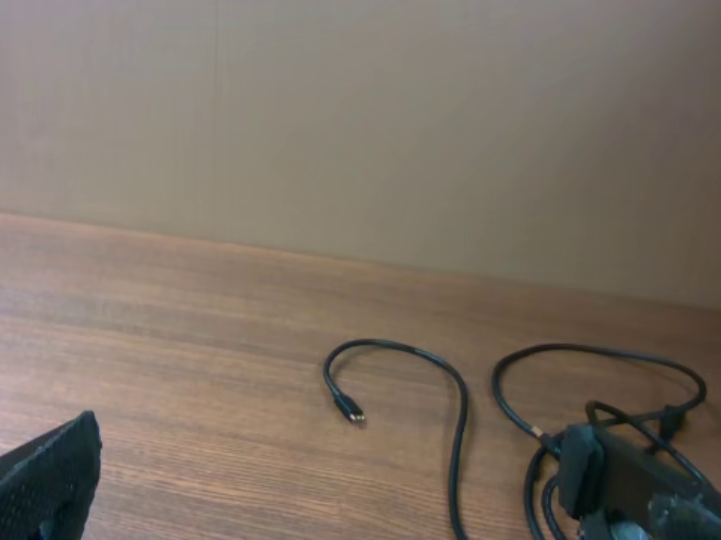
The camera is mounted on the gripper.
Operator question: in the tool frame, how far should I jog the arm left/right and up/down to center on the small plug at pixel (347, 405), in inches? right by 0.2, down by 7.2
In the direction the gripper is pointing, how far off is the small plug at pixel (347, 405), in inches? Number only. 8.9
